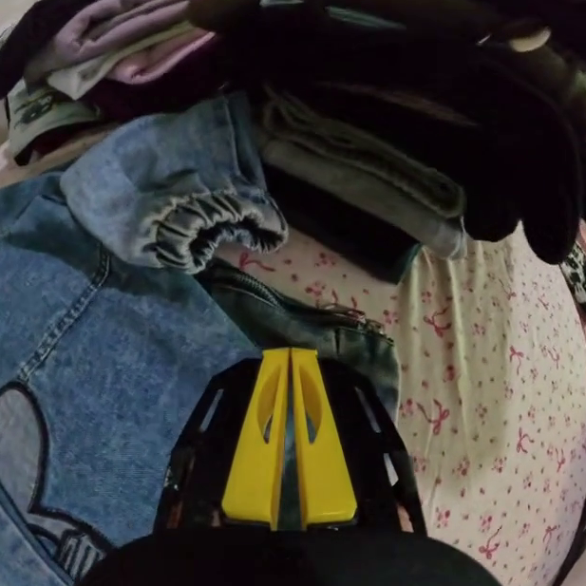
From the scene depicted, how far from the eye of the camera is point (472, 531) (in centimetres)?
15.1

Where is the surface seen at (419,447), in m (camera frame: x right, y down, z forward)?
(0.114, 0.130, 0.192)

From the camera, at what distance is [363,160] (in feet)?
0.736

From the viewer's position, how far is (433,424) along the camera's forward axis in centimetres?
20.5

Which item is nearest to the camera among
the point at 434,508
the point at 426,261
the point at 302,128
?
the point at 434,508

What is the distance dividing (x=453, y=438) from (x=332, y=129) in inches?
12.01

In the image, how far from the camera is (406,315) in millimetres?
261

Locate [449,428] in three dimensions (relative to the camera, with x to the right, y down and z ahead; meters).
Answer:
(0.152, 0.121, 0.205)

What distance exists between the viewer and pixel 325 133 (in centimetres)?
23.1

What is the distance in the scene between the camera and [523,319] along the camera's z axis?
29.9cm

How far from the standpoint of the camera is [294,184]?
0.271m

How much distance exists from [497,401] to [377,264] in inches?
7.98

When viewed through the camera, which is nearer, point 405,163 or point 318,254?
point 405,163

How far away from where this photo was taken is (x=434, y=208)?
0.209m

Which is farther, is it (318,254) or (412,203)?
(318,254)

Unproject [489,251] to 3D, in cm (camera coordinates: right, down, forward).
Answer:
(30.2, -8.0, 35.4)

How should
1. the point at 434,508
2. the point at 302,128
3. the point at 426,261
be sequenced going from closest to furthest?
1. the point at 434,508
2. the point at 302,128
3. the point at 426,261

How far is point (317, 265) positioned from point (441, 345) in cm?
15.3

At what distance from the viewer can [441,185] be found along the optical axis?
0.199 meters

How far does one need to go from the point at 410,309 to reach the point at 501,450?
0.188 m

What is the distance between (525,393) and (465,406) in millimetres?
116

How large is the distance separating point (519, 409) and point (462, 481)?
4.94 inches
